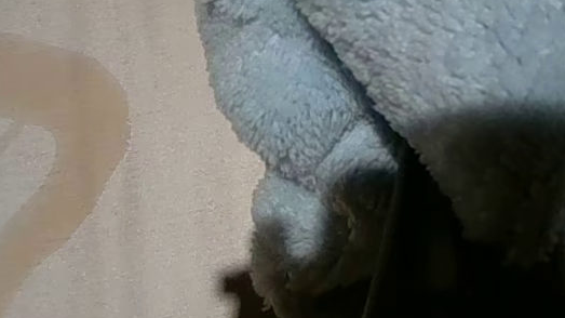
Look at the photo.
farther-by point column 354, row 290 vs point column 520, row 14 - 0.040 m
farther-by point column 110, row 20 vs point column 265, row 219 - 0.034 m
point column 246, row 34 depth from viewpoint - 0.110 m
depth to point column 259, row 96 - 0.111 m
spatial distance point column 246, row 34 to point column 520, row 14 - 0.043 m
